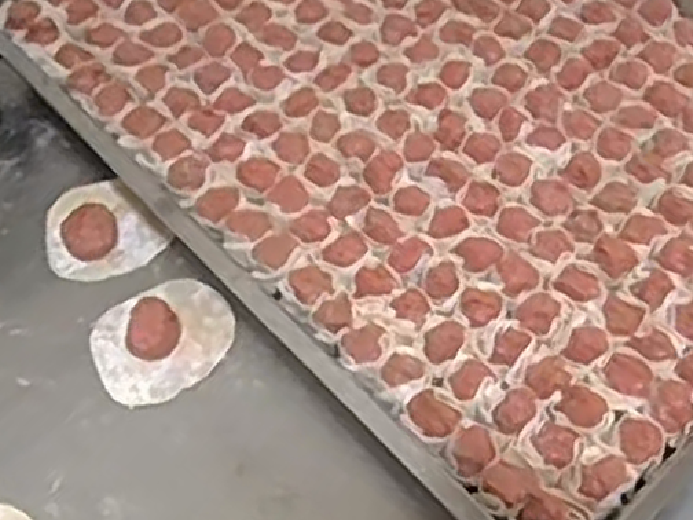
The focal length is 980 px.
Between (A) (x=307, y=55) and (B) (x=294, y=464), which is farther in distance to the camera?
(A) (x=307, y=55)

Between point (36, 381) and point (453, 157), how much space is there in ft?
0.95

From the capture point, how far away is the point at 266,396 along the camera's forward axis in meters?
0.59

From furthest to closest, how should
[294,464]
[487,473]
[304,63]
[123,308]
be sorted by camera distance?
[304,63] > [123,308] > [294,464] > [487,473]

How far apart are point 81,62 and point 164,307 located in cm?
20.4

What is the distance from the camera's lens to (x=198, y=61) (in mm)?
697

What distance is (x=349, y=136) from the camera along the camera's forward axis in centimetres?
64.7

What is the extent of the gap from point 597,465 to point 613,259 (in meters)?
0.13

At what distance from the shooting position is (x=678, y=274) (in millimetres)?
564

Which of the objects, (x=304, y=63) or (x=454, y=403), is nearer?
(x=454, y=403)

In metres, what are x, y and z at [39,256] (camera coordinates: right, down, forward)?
(-0.196, -0.002, 0.660)

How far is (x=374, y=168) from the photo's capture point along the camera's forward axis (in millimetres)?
633

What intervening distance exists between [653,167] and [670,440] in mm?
183

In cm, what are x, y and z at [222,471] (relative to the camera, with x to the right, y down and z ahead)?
(-6.9, 12.0, 56.4)

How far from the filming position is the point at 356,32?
27.44 inches

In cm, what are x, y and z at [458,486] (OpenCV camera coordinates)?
(5.8, 11.6, 49.6)

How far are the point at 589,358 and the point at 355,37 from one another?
29.2cm

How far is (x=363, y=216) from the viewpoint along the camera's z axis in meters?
0.61

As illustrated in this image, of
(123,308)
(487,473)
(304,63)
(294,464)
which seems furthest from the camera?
(304,63)

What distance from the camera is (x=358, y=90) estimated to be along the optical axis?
670 millimetres

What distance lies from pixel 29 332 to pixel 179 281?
9.5 cm

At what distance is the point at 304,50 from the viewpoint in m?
0.69
